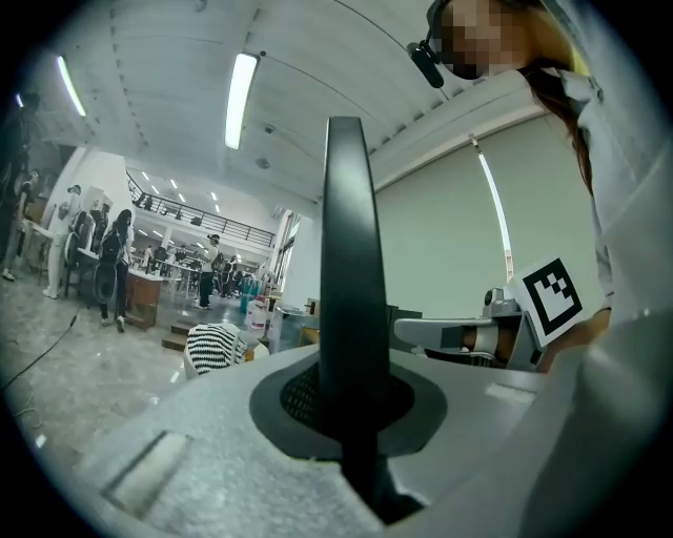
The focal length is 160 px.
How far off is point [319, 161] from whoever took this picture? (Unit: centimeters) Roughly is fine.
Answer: about 208 centimeters
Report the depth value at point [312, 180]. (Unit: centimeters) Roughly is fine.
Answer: about 251 centimeters
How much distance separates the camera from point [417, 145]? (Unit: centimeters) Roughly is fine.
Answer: about 138 centimeters
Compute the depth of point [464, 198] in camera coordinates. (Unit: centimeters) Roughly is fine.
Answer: about 107 centimeters
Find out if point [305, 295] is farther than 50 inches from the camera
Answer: yes
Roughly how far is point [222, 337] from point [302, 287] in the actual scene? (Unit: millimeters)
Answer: about 1749 millimeters
